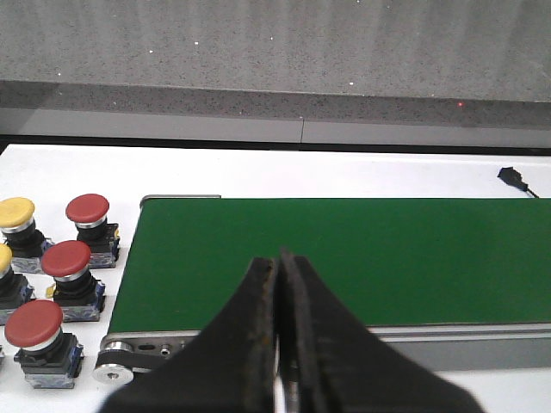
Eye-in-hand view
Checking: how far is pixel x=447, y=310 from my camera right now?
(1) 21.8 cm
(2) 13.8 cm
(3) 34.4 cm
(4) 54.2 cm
3
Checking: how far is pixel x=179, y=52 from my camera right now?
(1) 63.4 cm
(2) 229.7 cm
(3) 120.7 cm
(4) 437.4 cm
1
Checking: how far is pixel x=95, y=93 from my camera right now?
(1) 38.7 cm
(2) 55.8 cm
2
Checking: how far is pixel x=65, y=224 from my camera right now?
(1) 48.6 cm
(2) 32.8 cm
1
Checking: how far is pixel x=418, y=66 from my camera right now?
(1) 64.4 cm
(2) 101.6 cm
1
